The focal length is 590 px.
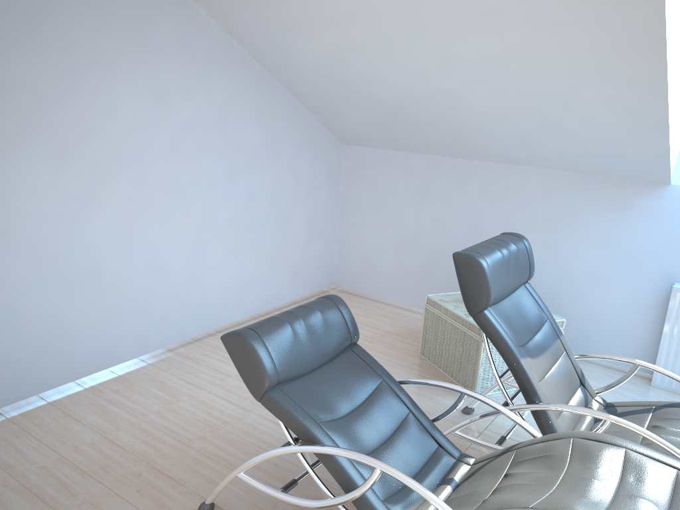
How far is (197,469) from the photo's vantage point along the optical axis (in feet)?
10.2

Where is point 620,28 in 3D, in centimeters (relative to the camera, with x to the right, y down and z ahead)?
(136, -109, 285)

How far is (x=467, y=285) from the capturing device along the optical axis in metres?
2.92

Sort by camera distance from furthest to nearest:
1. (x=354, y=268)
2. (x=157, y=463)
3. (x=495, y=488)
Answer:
(x=354, y=268) → (x=157, y=463) → (x=495, y=488)

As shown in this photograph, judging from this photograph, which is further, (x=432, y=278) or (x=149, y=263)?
(x=432, y=278)

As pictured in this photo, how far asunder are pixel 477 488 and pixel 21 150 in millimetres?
2934

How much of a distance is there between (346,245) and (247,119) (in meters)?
1.84

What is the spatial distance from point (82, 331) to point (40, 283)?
0.46 metres

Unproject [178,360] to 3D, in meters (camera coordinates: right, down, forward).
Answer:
(-1.19, 0.78, 4.35)

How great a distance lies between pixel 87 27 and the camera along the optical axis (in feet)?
11.3

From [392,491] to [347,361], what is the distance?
0.67m

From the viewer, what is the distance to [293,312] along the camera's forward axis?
2.79 meters

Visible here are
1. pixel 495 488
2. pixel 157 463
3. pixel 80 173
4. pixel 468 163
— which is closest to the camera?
pixel 495 488

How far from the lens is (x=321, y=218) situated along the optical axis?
5763 millimetres

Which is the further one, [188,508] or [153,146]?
[153,146]

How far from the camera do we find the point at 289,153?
5.18 metres

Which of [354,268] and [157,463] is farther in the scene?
[354,268]

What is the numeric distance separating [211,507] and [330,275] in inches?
137

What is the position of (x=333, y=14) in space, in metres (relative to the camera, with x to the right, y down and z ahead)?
(-0.04, -1.47, 3.58)

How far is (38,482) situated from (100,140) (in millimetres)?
1987

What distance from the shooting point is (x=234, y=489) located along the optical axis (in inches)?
118

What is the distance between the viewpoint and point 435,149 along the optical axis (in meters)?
5.12

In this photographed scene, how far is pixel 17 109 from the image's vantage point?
10.6 ft
